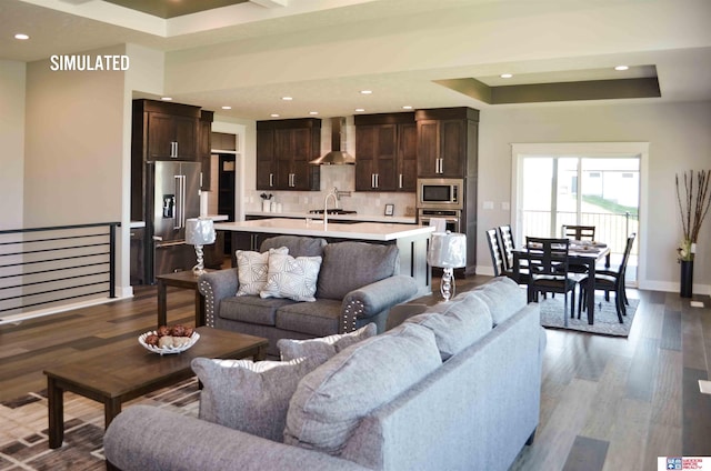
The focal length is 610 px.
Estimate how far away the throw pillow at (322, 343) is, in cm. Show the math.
Edges: (279, 352), (376, 334)
Actual size ~ 36.0 cm
Size in the image = sqrt((376 - 279)**2 + (352 - 334)**2) = 99 px
Depth = focal length * actual size / size in the image = 610 * 36.0 / 99 = 221.8 cm
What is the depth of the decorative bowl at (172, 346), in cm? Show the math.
Edges: (137, 338), (199, 339)
Actual size ~ 33.7 cm
Size in the image = sqrt((199 - 137)**2 + (339 - 338)**2) = 62 px
Depth = focal length * actual size / size in the image = 610 * 33.7 / 62 = 331.6 cm
